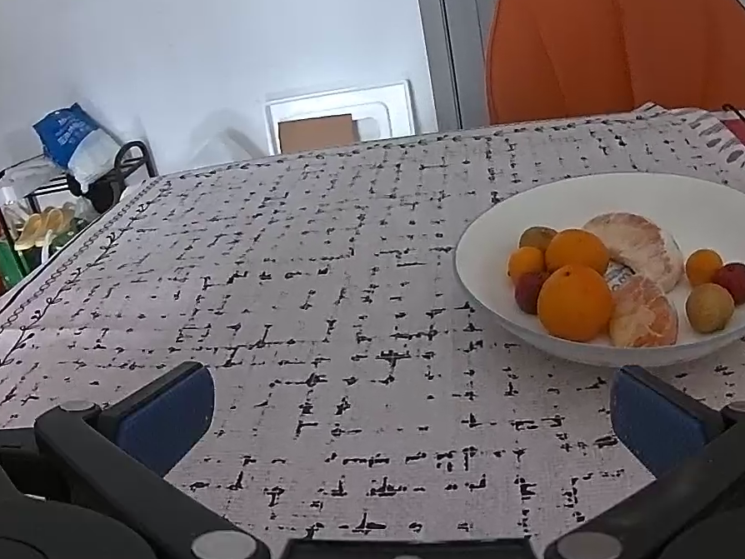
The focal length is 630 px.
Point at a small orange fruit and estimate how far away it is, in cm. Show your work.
Position in the image: (573, 299)
Edges: (539, 295), (613, 310)
Apparent span = sqrt((613 - 539)^2 + (310 - 295)^2) = 76 px
True span: about 4.0 cm
Depth = focal length * true span / apparent span = 630 * 4.0 / 76 = 33.2 cm
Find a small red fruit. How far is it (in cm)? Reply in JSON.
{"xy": [735, 276], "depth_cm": 31.4}
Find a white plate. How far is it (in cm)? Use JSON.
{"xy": [703, 216], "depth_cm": 38.4}
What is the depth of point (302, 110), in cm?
192.7
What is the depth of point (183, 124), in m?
2.00
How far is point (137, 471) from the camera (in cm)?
6.9
